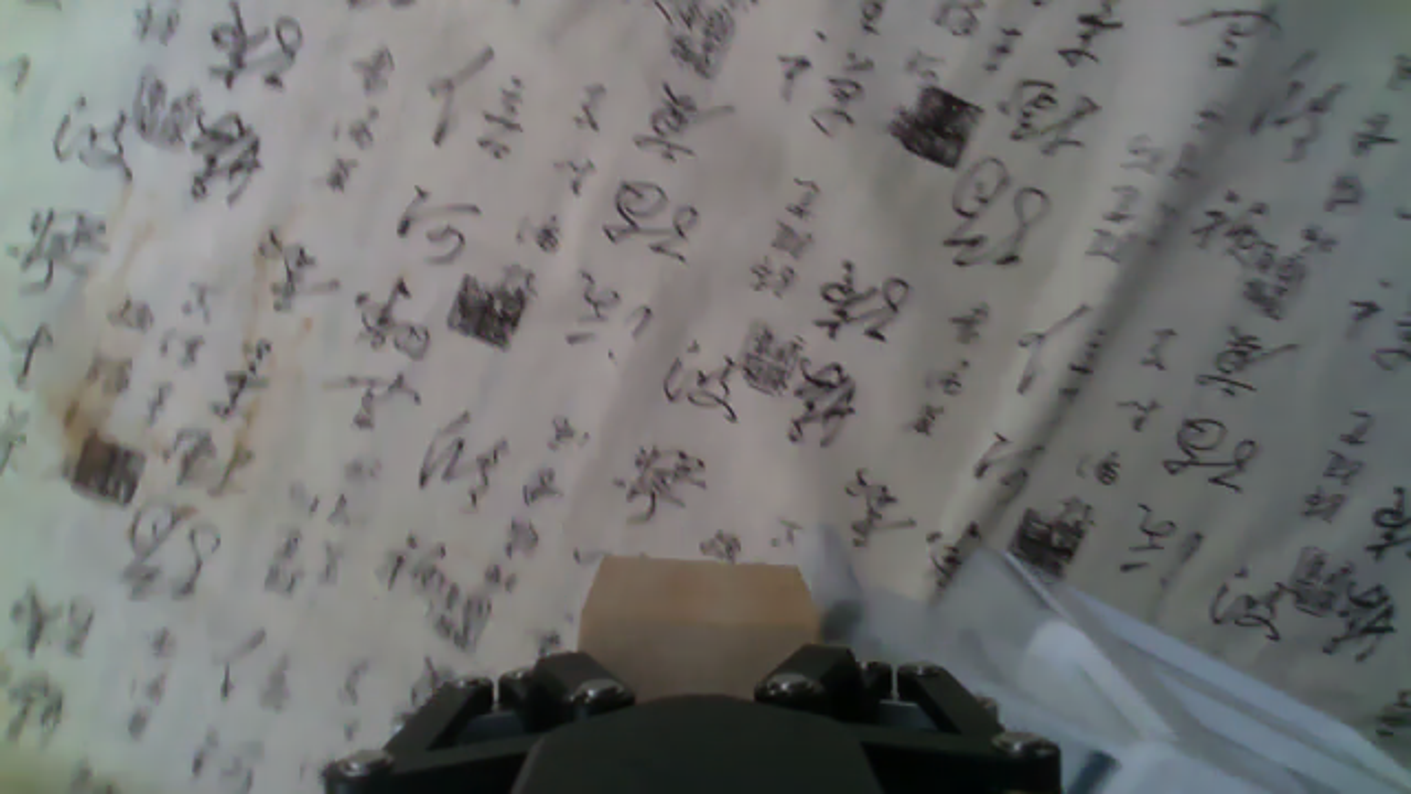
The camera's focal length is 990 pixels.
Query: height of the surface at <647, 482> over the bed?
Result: 0.0 cm
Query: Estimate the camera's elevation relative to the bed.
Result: 47.7 cm
